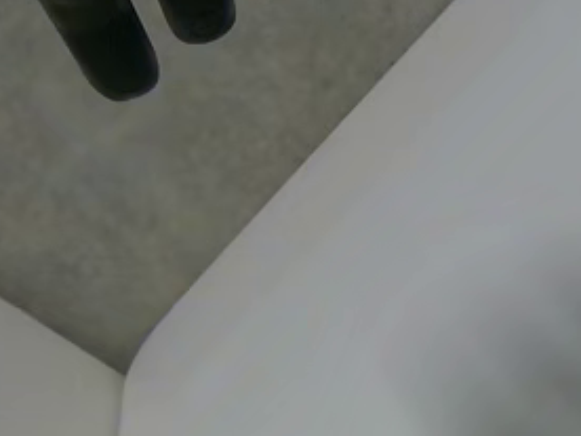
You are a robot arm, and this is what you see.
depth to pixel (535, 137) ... 37.8 cm.
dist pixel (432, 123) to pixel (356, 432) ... 23.1 cm.
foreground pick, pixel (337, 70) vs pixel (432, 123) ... Pixel (432, 123).
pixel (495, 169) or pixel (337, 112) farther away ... Pixel (337, 112).
